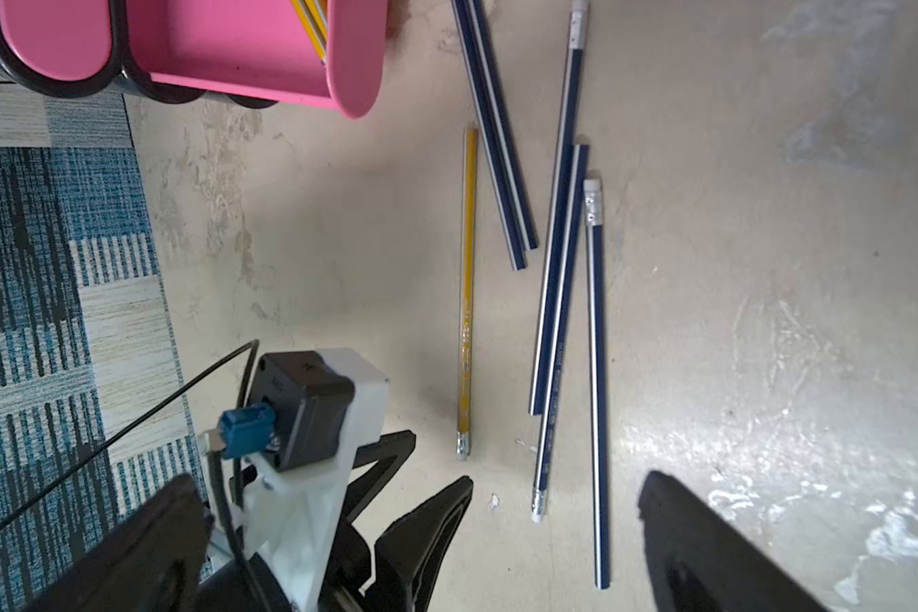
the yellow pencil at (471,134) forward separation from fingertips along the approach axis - 19.1 cm
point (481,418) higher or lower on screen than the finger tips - higher
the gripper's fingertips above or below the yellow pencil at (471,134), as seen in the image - below
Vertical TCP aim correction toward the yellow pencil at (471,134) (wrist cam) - up
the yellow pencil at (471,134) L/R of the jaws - right
